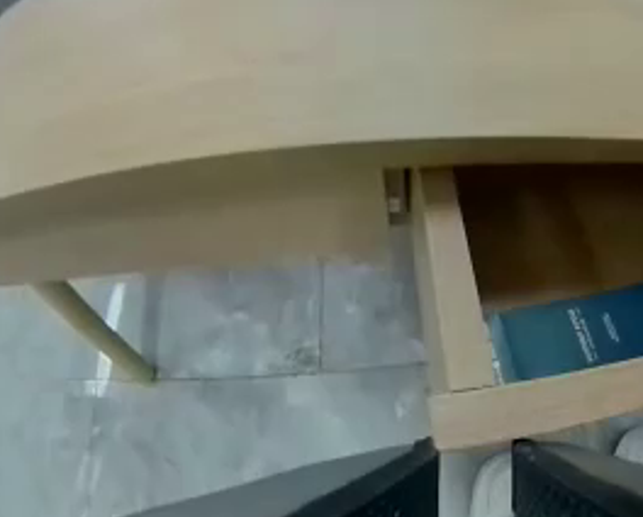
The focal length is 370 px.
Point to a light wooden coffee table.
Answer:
(359, 52)

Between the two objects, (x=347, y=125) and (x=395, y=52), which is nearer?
(x=347, y=125)

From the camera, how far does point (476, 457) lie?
427mm

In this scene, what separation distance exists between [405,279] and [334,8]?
1.479ft

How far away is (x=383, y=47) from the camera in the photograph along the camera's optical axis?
0.523 feet

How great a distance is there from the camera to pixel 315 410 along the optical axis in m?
0.518

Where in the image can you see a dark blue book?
(619, 323)

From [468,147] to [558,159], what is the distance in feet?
0.127

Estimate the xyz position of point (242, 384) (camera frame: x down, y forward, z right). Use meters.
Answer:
(0.183, 0.562, -0.123)

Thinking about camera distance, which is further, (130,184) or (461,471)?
(461,471)

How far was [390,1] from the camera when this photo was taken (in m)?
0.185

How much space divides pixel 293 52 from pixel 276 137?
0.200 ft

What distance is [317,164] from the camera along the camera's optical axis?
0.140 metres

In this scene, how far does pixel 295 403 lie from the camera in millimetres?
529

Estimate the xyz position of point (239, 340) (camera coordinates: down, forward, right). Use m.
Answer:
(0.125, 0.598, -0.130)

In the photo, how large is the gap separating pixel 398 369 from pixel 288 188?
0.423 meters

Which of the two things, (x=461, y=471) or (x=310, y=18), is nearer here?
(x=310, y=18)

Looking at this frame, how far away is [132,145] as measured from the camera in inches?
6.10

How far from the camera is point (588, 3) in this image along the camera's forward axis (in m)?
0.167

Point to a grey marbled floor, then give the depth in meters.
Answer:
[161, 442], 0.546 meters
